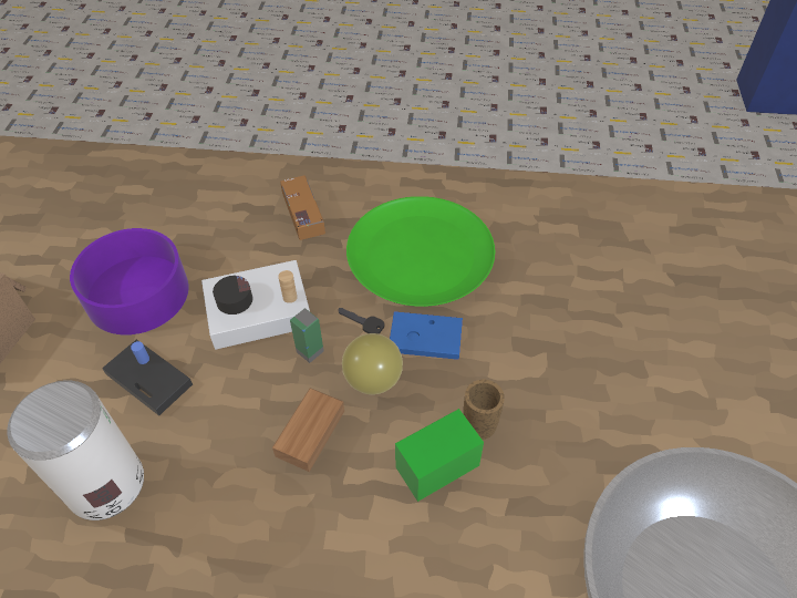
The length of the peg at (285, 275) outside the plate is 3.3 cm.
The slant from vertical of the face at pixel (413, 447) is 90 deg.
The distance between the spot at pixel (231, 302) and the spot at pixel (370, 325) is 13.9 cm.
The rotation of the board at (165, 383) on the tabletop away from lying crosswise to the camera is 37 deg.
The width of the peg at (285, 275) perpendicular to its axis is 1.5 cm.
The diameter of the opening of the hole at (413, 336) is 1.3 cm.
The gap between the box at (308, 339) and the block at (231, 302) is 1.7 cm.
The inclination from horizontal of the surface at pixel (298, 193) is 0 deg.
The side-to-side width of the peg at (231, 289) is 3.6 cm.
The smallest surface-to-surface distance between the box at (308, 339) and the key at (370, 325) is 4.3 cm.
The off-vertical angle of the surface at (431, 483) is 0 deg.
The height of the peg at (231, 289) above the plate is 1.7 cm.
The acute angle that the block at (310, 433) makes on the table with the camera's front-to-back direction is 25 deg.
